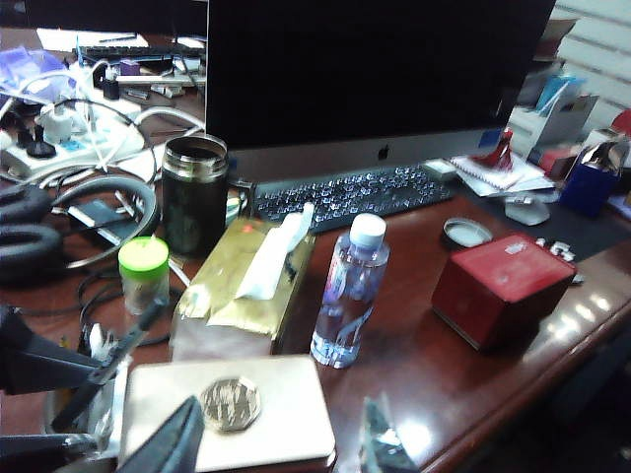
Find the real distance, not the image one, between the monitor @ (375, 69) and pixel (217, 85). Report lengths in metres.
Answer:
Looks like 0.253 metres.
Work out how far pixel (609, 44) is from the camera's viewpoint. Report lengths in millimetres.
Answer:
It's roughly 1137 millimetres from the lens.
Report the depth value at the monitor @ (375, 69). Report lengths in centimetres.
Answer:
About 68.5 centimetres.
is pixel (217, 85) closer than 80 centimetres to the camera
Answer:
yes
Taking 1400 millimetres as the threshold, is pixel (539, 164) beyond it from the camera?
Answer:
no
